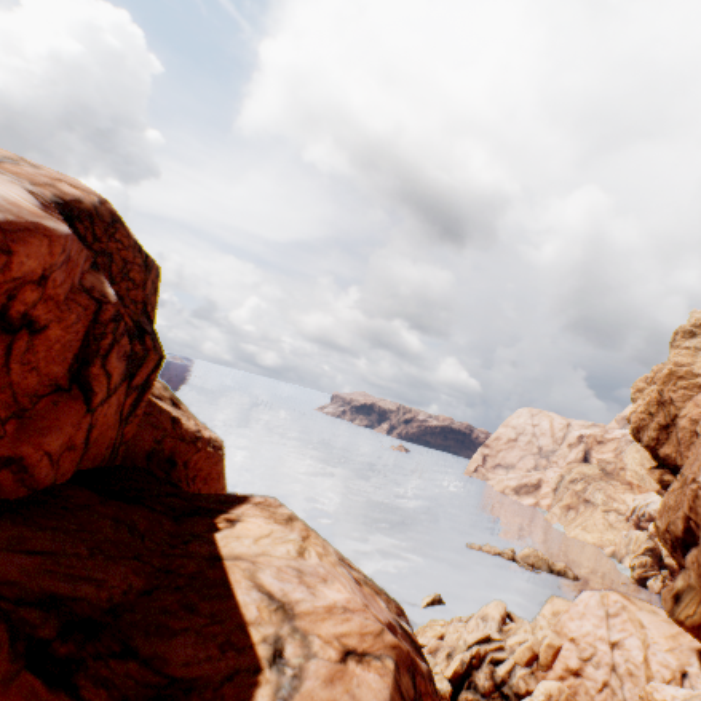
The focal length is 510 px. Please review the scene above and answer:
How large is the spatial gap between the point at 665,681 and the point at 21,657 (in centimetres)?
3297

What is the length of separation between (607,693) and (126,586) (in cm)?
3302

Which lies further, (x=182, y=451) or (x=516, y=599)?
(x=516, y=599)

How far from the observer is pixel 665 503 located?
30453 millimetres

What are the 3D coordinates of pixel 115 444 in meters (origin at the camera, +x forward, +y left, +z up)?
(17.19, 7.29, -3.04)

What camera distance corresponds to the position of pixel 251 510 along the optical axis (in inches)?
572

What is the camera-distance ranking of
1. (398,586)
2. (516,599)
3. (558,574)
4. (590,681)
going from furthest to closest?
1. (558,574)
2. (516,599)
3. (398,586)
4. (590,681)

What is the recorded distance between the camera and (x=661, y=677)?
2684cm

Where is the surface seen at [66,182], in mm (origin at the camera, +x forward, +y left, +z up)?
(16910, 8518, 5083)

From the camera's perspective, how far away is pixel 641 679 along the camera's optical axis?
92.3 ft

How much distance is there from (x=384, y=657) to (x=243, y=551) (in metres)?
3.97

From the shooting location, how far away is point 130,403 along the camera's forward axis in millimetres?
17259

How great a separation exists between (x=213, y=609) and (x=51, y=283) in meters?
7.27

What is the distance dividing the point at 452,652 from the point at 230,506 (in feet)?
99.6

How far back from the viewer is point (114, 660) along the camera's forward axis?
8162 millimetres

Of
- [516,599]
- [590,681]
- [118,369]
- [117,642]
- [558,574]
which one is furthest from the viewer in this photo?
[558,574]

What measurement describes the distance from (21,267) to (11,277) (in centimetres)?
24

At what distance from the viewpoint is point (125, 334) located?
15.2 m

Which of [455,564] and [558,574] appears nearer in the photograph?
[455,564]

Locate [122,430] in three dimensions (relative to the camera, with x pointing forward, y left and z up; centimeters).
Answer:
(1751, 722, -263)

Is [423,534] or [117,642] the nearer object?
[117,642]

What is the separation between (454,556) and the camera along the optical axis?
231 ft

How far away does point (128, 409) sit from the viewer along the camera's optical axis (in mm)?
17410
